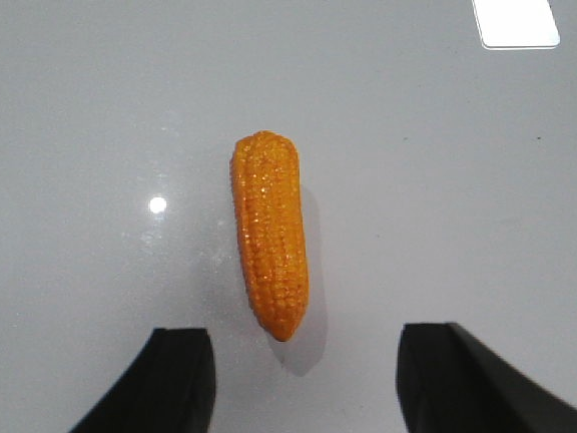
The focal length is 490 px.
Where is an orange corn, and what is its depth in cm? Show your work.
Position in the image: (269, 233)
Edges: (261, 132), (281, 341)
Span in pixels = √((281 - 261)² + (341 - 132)²) = 210 px
Physical span ≈ 13.4 cm
Distance from the camera = focal length × physical span / span in pixels = 490 × 13.4 / 210 = 31.3 cm
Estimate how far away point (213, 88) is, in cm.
39.1
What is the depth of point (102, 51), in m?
0.41
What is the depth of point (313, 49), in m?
0.41
